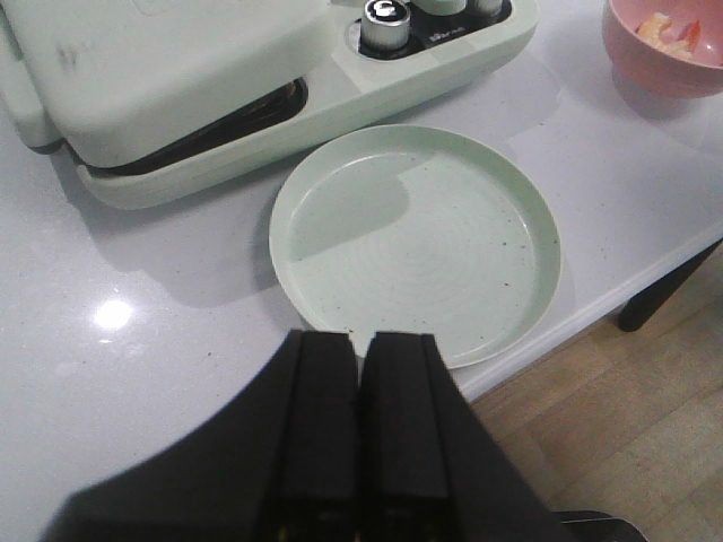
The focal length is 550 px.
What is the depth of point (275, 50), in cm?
30.1
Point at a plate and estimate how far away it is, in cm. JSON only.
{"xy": [408, 228], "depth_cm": 37.0}
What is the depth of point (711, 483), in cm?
104.4
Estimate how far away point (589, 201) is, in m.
0.398
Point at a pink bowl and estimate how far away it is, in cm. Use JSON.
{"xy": [659, 72], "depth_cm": 41.7}
